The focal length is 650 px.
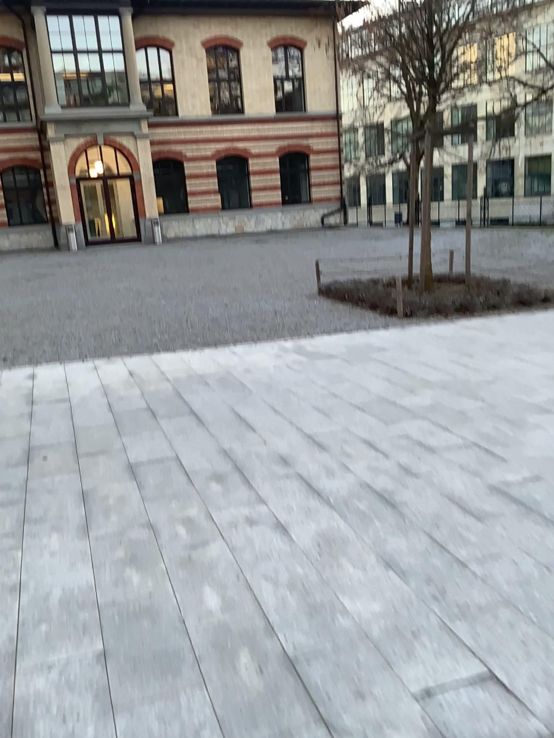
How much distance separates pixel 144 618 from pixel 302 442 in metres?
2.01

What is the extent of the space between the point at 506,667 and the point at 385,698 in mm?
438

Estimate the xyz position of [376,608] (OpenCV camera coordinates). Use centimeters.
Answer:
(38, 92, 252)

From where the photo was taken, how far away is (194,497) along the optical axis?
3573mm

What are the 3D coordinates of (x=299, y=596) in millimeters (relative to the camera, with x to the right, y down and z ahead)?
(89, 909, 2624)

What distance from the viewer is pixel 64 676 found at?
222 cm

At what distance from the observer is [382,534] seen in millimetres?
3096

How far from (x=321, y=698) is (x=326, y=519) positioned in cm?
123

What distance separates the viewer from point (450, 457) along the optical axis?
3.98 meters

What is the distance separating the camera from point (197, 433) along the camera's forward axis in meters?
4.60

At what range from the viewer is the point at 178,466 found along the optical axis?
4015 millimetres

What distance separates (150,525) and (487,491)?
69.9 inches

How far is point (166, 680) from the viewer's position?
7.20 ft

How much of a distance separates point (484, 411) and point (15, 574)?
3315 mm

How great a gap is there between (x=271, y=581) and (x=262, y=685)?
0.61 meters

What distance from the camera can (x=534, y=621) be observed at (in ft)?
7.95

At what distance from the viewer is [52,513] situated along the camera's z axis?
3.46 metres

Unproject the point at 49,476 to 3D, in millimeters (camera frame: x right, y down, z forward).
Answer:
(-1372, 647, 3954)
